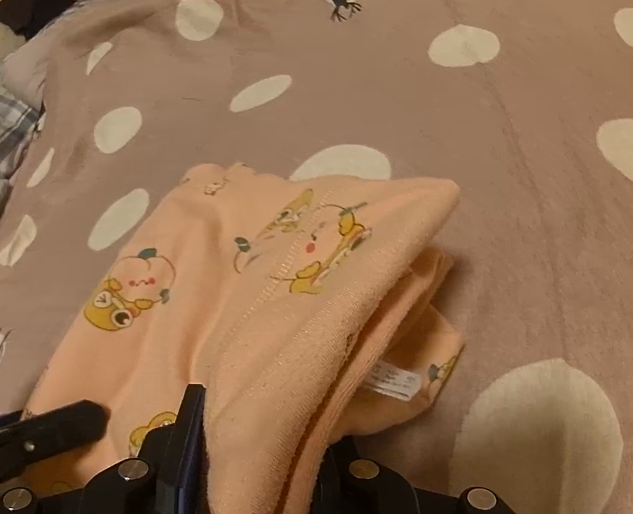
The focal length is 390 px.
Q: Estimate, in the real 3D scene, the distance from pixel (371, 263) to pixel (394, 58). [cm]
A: 28.8 cm
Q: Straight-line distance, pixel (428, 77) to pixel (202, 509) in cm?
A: 32.5 cm
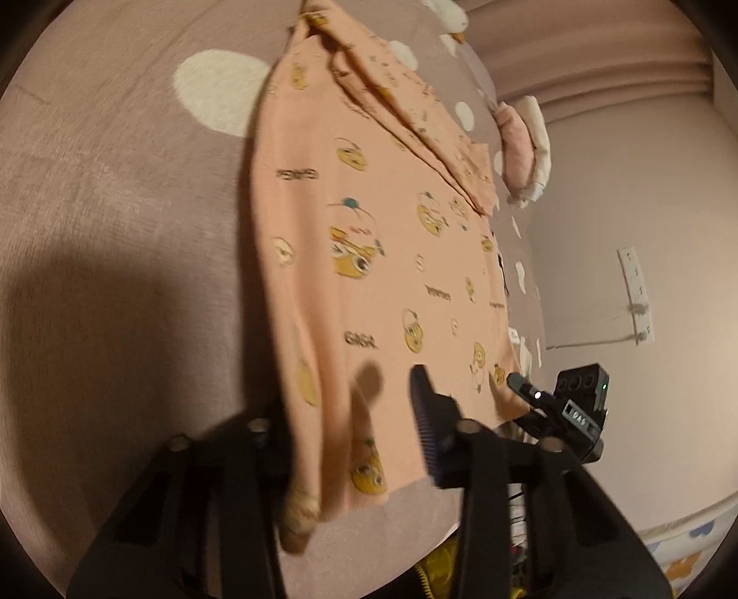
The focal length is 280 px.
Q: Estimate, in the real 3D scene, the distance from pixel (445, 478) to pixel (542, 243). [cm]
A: 139.7 cm
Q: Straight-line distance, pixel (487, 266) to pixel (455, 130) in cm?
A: 25.4 cm
